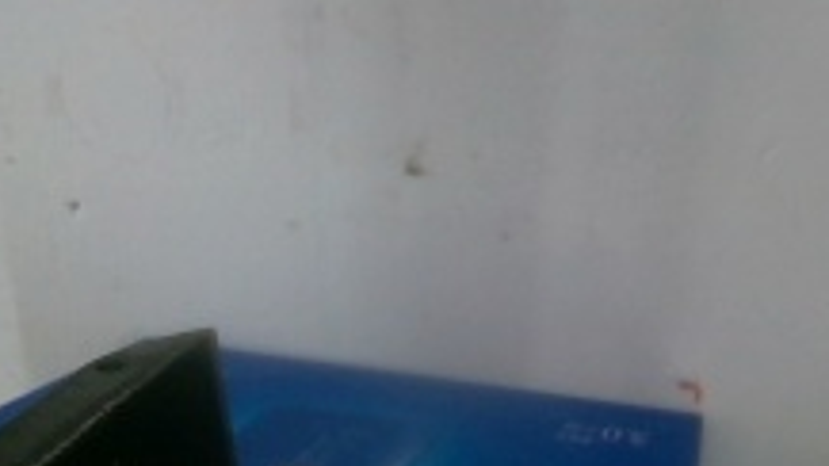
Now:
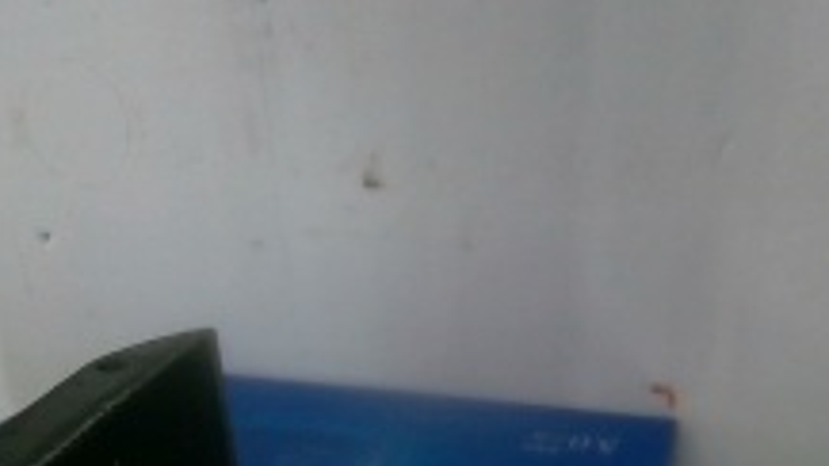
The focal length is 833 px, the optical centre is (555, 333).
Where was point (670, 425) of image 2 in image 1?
[696, 420]
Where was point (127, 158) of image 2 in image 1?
[165, 133]
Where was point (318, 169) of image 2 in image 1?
[361, 154]
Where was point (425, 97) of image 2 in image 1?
[474, 88]
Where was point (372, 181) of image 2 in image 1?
[414, 168]
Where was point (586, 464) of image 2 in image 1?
[619, 455]
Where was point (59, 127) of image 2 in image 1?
[95, 98]
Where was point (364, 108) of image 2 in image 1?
[412, 96]
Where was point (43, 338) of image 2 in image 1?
[65, 308]
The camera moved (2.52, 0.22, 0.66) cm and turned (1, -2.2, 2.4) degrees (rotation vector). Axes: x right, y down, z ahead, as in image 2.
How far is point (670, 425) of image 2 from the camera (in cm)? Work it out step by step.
In image 1: (696, 420)
Lens distortion: small
Without the rotation = (696, 420) rotated by (-1, 2.2, -2.4) degrees = (733, 429)
Parallax in x = 733 - 670 = 63 px
Pixels from centre = 733 - 555 = 178 px
Depth = (focal length * move right - pixels from centre * move ahead) / parallax = (833 * 2.52 - 178 * 0.66) / 63 = (2099.16 - 117.48) / 63 = 1981.68 / 63 = 31.5 cm
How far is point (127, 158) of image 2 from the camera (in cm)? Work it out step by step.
In image 1: (165, 133)
Lens distortion: small
Without the rotation = (165, 133) rotated by (-1, 2.2, -2.4) degrees = (197, 167)
Parallax in x = 197 - 127 = 70 px
Pixels from centre = 197 - 555 = -358 px
Depth = (focal length * move right - pixels from centre * move ahead) / parallax = (833 * 2.52 - (-358) * 0.66) / 70 = (2099.16 - (-236.28)) / 70 = 2335.44 / 70 = 33.4 cm
